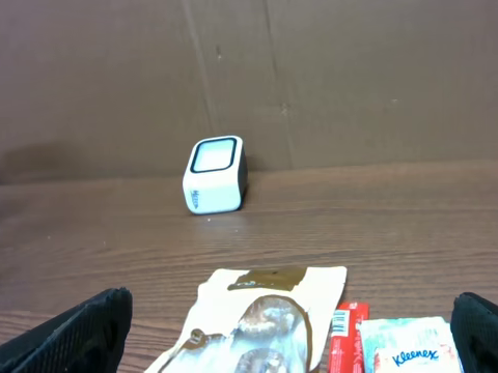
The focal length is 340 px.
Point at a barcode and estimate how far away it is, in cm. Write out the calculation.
Location: (340, 316)
Opposite edges: (339, 335), (341, 310)
Apparent size = √((341 − 339)² + (335 − 310)²) = 25 px
Physical size ≈ 2.4 cm
Depth = focal length × physical size ÷ apparent size = 340 × 2.4 ÷ 25 = 32.6 cm
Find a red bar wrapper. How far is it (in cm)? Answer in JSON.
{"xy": [344, 357], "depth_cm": 26.8}
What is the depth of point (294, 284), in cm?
33.6
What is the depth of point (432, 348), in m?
0.234
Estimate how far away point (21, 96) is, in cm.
73.7
